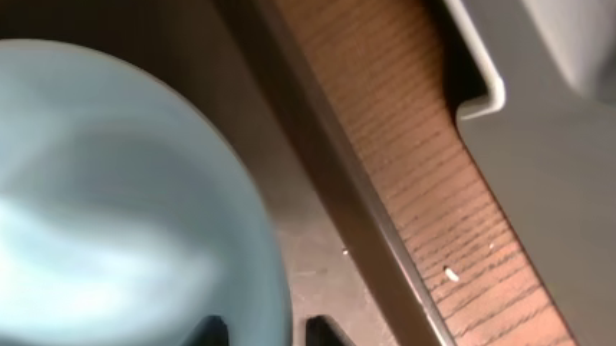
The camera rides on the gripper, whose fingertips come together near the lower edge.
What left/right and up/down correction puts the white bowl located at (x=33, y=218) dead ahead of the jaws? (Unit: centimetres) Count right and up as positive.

-6.5, 0.2

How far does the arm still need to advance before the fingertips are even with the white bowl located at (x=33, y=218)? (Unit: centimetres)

4.3

